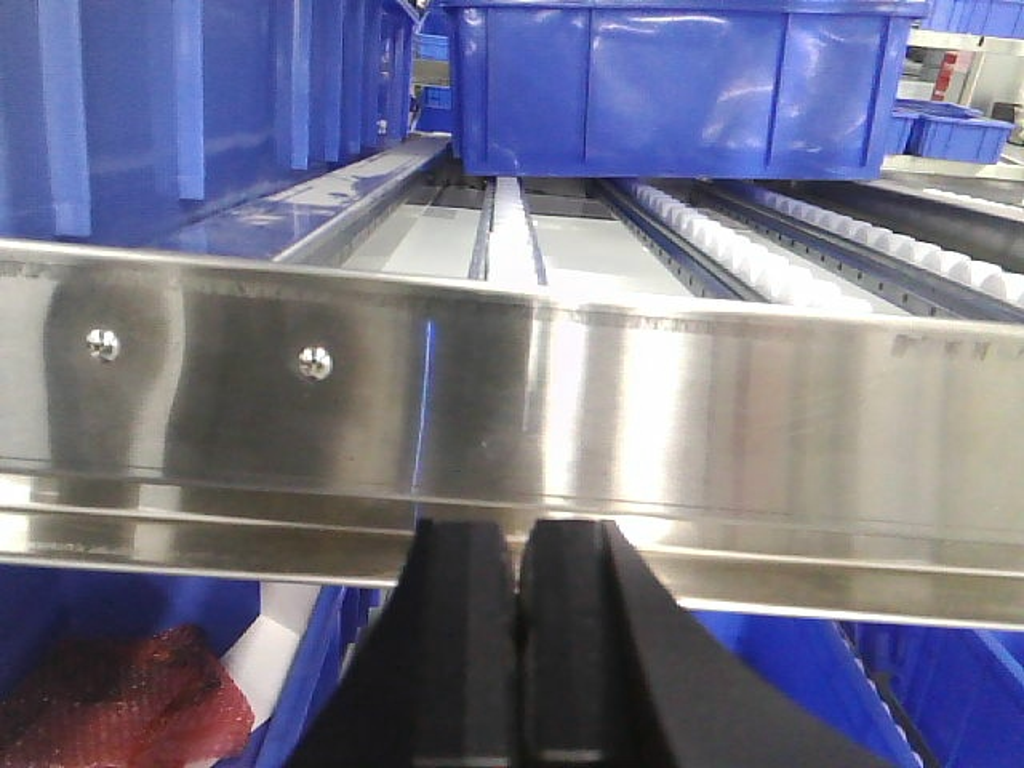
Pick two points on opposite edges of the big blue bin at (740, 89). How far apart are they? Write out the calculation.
Physical size ≈ 44.2 cm
Edge pixels: (455, 89), (895, 89)
Apparent size = 895 - 455 = 440 px
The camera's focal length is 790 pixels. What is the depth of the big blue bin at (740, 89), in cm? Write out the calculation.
Depth = focal length * physical size / apparent size = 790 * 44.2 / 440 = 79.4 cm
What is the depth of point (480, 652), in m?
0.080
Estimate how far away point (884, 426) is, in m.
0.223
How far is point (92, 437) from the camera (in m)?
0.219
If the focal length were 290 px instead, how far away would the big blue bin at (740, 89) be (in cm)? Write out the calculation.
Depth = focal length * physical size / apparent size = 290 * 44.2 / 440 = 29.1 cm
